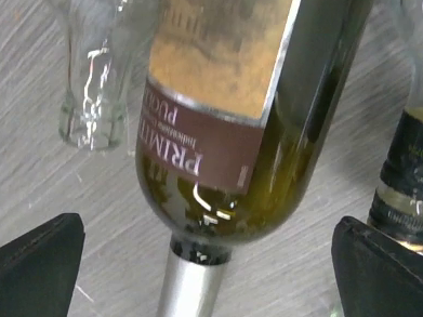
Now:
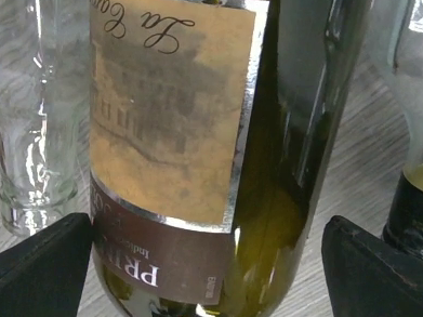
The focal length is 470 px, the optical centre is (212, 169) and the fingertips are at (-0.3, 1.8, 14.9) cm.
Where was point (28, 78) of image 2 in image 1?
[105, 6]
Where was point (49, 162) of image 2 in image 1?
[104, 92]
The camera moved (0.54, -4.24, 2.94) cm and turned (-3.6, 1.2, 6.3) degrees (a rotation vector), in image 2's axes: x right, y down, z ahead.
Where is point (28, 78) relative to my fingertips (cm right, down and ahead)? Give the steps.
Match in image 1: (105, 6)
Lens distortion: small
With the camera's turn undone = (105, 6) rotated by (3.6, -1.2, -6.3) degrees = (73, -15)
Shift in y = -15 − 78 = -93 px
Pixels from centre = -15 − 169 = -184 px
Depth = (focal length × move down − pixels from centre × move ahead) ÷ shift = (470 × (-4.24) − (-184) × 2.94) ÷ (-93) = (-1992.8 − (-540.96)) ÷ (-93) = -1451.84 ÷ (-93) = 15.6 cm
Right of the camera = (x − centre x) × depth ÷ focal length = (28 − 212) × 15.6 ÷ 470 = -6.1 cm
Down from the camera = (y − centre y) × depth ÷ focal length = (78 − 169) × 15.6 ÷ 470 = -3.0 cm
Offset = (right, down, depth) − fingertips = (-6.1, -3.0, 15.6) − (-0.3, 1.8, 14.9) = (-5.8, -4.8, 0.7) cm
Between the fingers? no
